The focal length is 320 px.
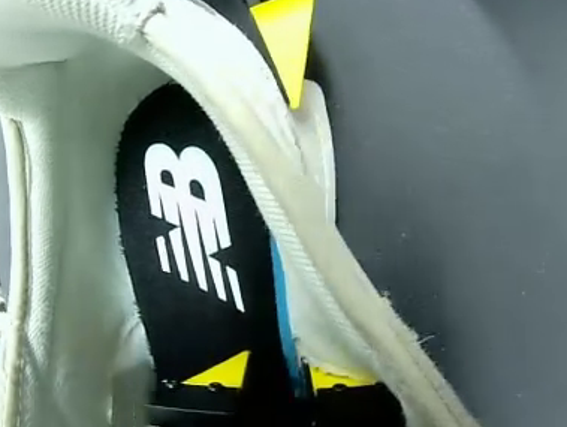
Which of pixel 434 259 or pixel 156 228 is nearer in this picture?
pixel 434 259

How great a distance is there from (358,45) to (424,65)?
0.030 m

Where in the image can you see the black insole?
[189,232]

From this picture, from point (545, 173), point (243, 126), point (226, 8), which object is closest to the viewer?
point (243, 126)

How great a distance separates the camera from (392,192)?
0.119 meters

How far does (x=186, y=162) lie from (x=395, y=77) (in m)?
0.097

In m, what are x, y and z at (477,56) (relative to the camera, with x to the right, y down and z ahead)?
(0.087, -0.073, 0.111)

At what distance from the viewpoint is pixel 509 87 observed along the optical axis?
0.350ft

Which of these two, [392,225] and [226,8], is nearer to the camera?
[392,225]

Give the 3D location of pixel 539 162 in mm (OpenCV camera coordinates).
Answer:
(110, -25, 103)

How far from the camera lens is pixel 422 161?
11.7 centimetres

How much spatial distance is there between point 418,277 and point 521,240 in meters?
0.049

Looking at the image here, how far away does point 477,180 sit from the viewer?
0.110 meters

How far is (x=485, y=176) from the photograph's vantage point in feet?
0.359

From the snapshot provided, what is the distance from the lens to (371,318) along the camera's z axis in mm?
77

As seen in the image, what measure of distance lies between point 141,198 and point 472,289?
0.148 metres

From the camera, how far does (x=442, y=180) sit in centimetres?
11.4

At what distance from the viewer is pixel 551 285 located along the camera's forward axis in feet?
0.322
